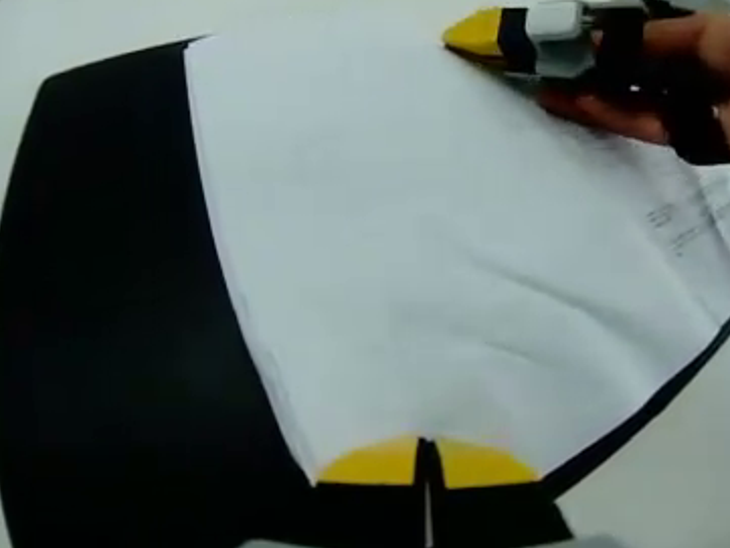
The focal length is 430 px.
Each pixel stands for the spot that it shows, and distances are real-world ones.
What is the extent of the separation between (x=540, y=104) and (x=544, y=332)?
159 millimetres

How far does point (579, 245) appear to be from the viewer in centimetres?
17.2

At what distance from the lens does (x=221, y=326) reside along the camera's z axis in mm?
140

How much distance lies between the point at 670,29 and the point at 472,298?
16.6 centimetres

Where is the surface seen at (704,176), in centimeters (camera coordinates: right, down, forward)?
(24.0, -6.6, 22.7)

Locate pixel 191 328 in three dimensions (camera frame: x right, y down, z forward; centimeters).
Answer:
(-6.0, 1.9, 13.8)

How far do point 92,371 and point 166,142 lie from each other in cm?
11.6

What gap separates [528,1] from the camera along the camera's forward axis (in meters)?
0.406

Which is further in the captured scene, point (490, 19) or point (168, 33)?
point (168, 33)

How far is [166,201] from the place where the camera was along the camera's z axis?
167 mm

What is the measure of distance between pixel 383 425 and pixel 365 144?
129 mm

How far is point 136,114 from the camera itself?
19.8 centimetres

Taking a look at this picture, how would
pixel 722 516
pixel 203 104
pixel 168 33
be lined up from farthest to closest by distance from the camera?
pixel 168 33, pixel 203 104, pixel 722 516

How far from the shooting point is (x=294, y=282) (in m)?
0.151

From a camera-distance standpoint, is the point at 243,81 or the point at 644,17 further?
the point at 243,81

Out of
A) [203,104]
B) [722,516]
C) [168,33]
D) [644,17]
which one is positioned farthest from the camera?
[168,33]

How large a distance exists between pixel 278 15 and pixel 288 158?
0.576 feet

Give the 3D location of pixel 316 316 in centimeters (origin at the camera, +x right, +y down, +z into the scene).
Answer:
(-1.7, 1.4, 14.4)

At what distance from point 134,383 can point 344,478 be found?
3.09 inches

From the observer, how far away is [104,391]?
0.121m

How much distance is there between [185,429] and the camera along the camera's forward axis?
0.119 metres

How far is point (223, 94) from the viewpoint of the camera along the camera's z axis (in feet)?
0.696

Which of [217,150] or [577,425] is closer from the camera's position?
[577,425]
